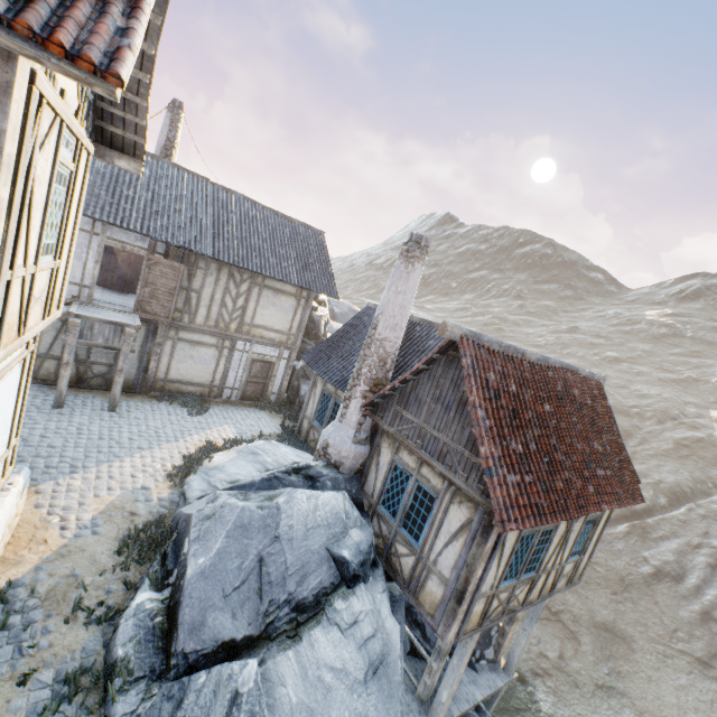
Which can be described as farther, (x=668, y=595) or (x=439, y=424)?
(x=668, y=595)

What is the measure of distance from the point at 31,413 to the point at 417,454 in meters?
11.0

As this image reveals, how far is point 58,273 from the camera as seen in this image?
18.9ft

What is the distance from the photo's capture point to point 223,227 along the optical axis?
14.5 m

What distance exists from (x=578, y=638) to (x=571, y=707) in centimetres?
401

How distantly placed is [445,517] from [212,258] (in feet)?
38.1

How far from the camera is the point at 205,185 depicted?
1524cm

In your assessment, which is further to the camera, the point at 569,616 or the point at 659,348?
the point at 659,348

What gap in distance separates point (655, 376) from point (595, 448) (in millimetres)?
55278

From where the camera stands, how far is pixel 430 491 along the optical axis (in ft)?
26.6

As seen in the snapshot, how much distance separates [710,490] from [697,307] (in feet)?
224

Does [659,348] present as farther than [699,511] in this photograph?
Yes

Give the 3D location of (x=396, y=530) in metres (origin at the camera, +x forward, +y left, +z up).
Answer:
(8.67, -0.91, -4.16)

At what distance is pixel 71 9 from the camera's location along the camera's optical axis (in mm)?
2955

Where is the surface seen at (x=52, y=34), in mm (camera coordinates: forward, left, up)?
(2754, 2354, 2491)

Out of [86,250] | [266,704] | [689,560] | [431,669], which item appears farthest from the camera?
[689,560]

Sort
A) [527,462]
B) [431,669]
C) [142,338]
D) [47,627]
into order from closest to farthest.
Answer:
[47,627] < [527,462] < [431,669] < [142,338]

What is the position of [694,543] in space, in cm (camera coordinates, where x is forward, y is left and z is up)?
(2527, -2365, -1307)

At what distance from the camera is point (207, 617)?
218 inches

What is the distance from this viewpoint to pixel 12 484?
635 centimetres

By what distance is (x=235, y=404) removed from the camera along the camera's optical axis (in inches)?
626

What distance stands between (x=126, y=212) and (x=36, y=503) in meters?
9.12

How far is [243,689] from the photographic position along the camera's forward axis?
16.1 feet
